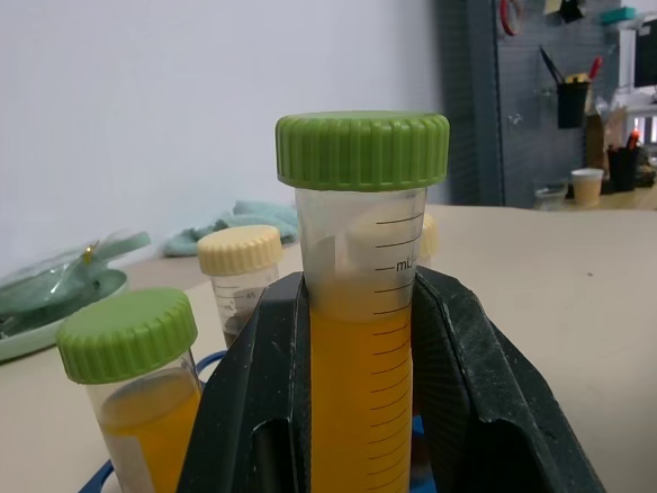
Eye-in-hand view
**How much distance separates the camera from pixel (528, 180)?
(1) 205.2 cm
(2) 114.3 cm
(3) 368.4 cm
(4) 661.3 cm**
(2) 114.3 cm

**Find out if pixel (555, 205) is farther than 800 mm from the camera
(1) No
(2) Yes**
(2) Yes

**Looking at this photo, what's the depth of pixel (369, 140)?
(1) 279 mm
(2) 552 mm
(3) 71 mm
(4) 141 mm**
(3) 71 mm

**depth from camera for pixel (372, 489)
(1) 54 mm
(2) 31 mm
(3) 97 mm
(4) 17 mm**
(3) 97 mm

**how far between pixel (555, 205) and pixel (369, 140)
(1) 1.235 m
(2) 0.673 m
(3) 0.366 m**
(1) 1.235 m

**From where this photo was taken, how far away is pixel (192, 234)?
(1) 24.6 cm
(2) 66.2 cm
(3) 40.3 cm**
(2) 66.2 cm

